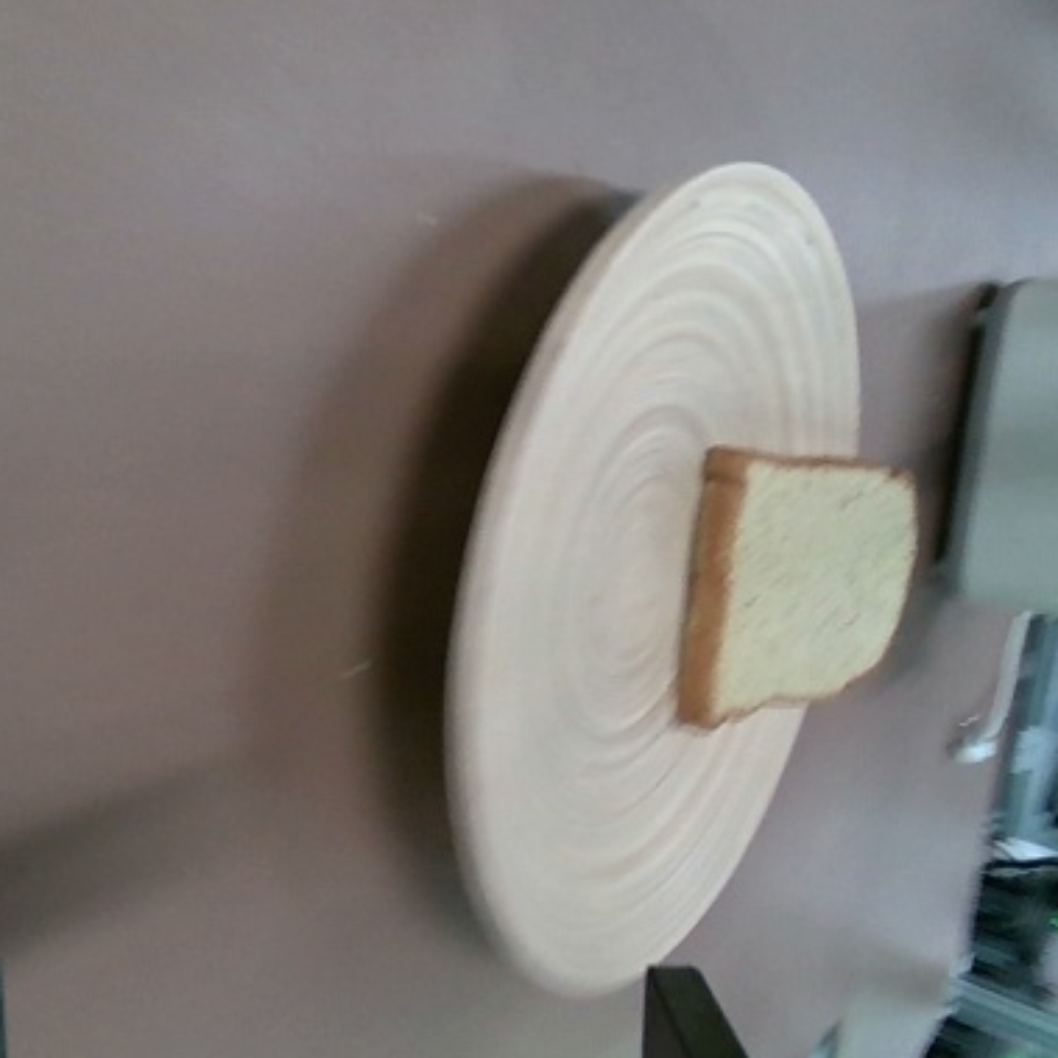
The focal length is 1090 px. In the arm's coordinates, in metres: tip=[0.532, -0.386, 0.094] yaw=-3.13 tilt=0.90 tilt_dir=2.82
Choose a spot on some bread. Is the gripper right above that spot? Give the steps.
Bread: pixel (808, 540)
Spot straight below the gripper: (3, 793)
Error right in the picture ≈ 0.330 m
Error up in the picture ≈ -0.024 m (as if seen from straight overhead; perspective puts the point's pixel above the landing spot)
Picture right, in the arm's axes = (cos(yaw), sin(yaw)) = (cos(-3.13), sin(-3.13)) = (-1.000, -0.012)
Picture up, in the arm's axes = (-sin(yaw), cos(yaw)) = (0.012, -1.000)
Move = error right × picture right + error up × picture up = 0.330 × (-1.000, -0.012) + (-0.024) × (0.012, -1.000) = (-0.330, 0.020) m
New position = tip + move = (0.532, -0.386) + (-0.330, 0.020) = (0.202, -0.366) m
Length of the move = √((-0.330)² + 0.020²) = 0.331 m
Lined up (within 0.02 m)? 0.331 ≥ 0.02, so no
